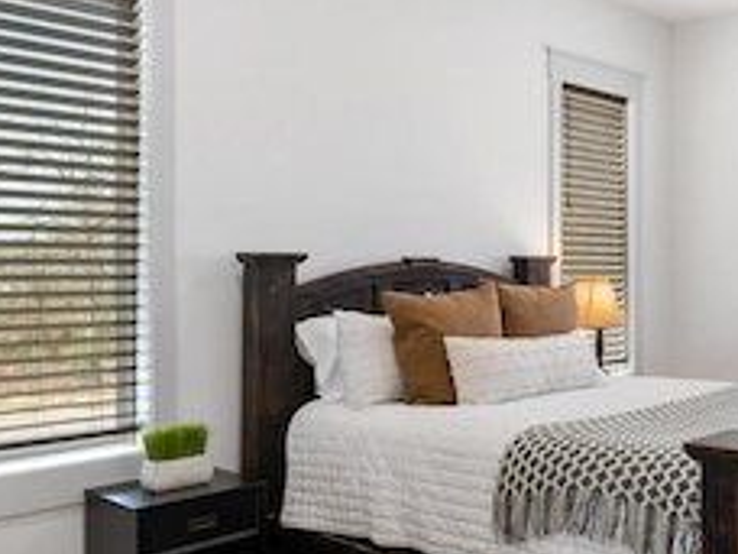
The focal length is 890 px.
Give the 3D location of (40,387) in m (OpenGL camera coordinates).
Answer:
(-1.05, -0.38, -3.43)

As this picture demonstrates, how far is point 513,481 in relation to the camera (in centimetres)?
260

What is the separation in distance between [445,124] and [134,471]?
208cm

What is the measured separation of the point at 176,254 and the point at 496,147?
179 centimetres

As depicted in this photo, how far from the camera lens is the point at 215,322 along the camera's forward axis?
147 inches

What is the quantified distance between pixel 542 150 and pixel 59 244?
2.47 m

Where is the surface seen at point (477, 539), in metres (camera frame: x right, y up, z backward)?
(0.35, -0.80, -2.71)

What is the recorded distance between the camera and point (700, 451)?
1.94m

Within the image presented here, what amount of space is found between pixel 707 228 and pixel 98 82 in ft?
11.9

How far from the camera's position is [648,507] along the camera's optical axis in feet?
7.12

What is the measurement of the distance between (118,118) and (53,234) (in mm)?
484

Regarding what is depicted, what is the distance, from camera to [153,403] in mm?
3607

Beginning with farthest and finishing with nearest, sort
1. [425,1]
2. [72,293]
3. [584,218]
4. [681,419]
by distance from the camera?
[584,218]
[425,1]
[72,293]
[681,419]

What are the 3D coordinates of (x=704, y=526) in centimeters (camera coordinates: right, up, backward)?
(79, -60, -198)

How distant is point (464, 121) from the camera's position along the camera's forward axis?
452 cm

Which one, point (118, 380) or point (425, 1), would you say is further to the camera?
point (425, 1)

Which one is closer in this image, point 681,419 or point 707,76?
point 681,419

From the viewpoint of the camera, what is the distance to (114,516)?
3.22 metres

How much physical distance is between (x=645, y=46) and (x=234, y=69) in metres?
2.85

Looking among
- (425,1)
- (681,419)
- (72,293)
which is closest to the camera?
(681,419)

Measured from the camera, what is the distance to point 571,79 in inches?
197

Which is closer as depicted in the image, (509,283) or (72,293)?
(72,293)

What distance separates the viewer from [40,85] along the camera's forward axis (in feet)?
11.3
